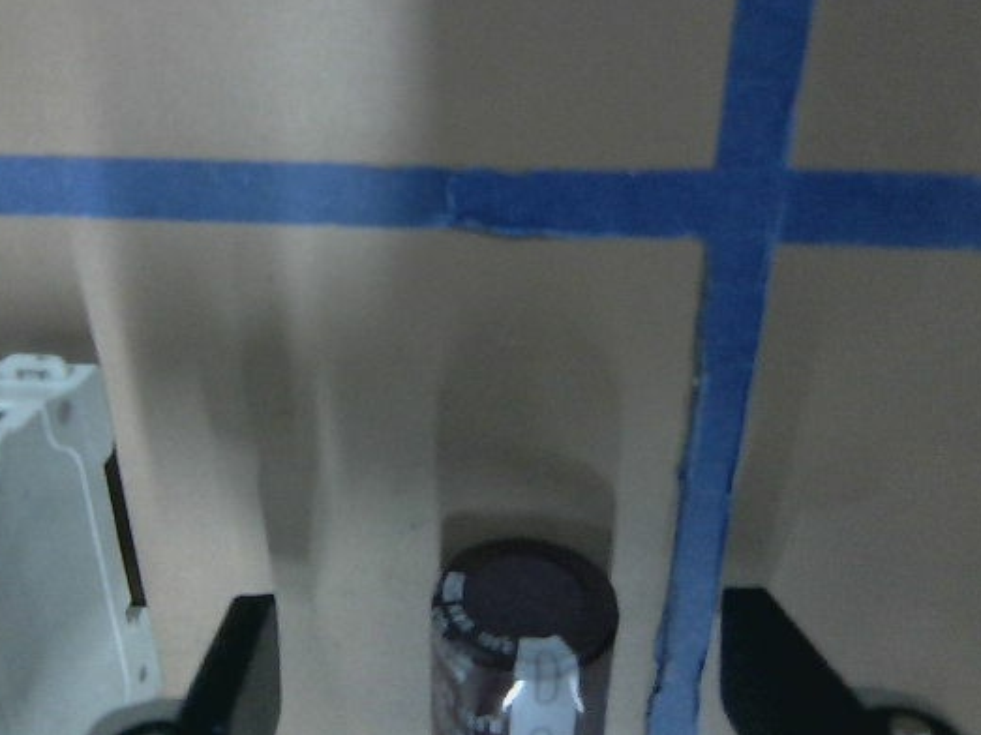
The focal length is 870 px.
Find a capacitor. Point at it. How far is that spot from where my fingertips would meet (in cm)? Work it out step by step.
Where the fingertips would meet: at (494, 623), depth ~ 16.0 cm
Capacitor: at (524, 614), depth ~ 13.5 cm
Forward = object depth - fingertip depth = 13.5 - 16.0 = -2.5 cm
Right of the fingertips ~ 0.3 cm
Down from the fingertips ~ -1.1 cm
Distance = sqrt(forward**2 + right**2 + down**2) = sqrt((-2.5)**2 + 0.3**2 + (-1.1)**2) = 2.7 cm
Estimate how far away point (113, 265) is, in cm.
14.3
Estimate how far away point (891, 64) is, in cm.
11.7
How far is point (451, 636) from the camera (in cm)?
13.3
